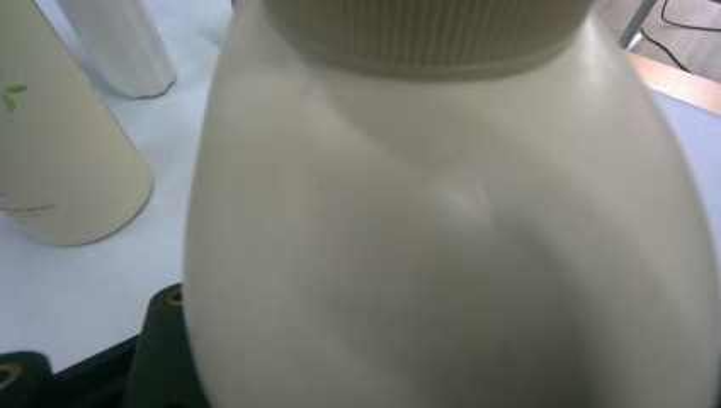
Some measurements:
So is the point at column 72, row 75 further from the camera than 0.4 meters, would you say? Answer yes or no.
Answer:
No
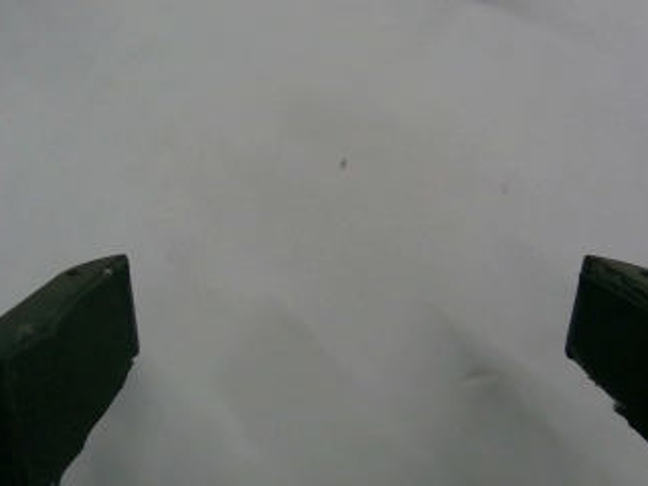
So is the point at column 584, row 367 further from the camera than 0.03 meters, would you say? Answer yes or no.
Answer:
Yes
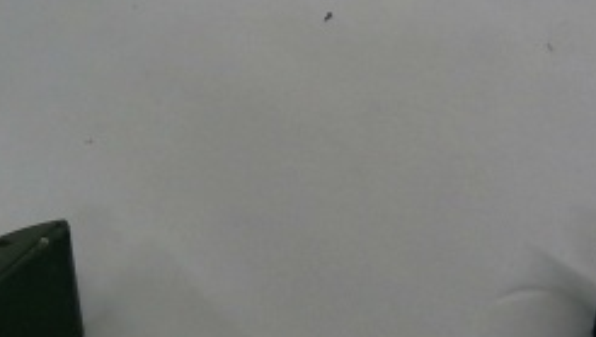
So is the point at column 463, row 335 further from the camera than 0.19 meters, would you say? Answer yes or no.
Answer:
No
